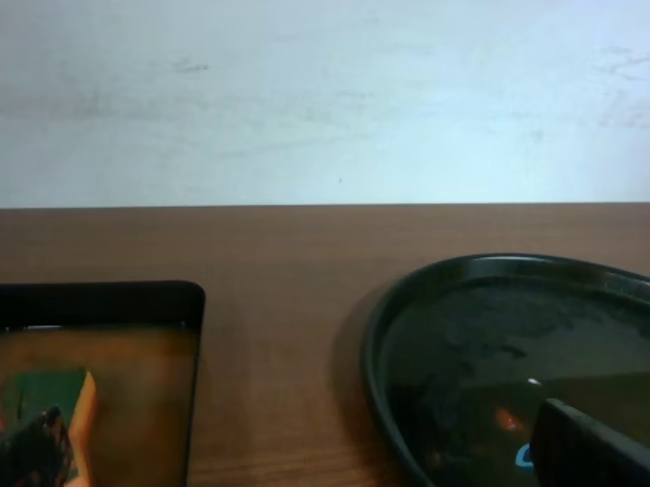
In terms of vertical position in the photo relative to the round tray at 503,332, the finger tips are further down.
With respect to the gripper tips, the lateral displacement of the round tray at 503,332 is 17.3 centimeters to the right.
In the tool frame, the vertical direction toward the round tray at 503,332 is down.
